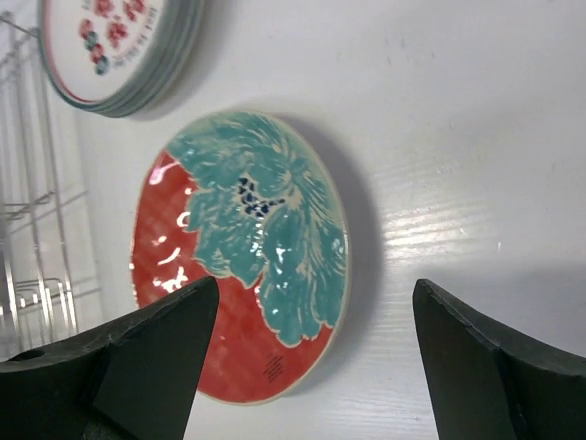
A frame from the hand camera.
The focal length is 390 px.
**How far in the gripper's pointing direction does the racked floral plate located at 241,207 lie beyond the fingertips? Answer in centimeters.**
12.8 centimeters

**Sideways distance, fingertips to the racked floral plate located at 241,207? Answer in centimeters.**
Left 6.1 centimeters

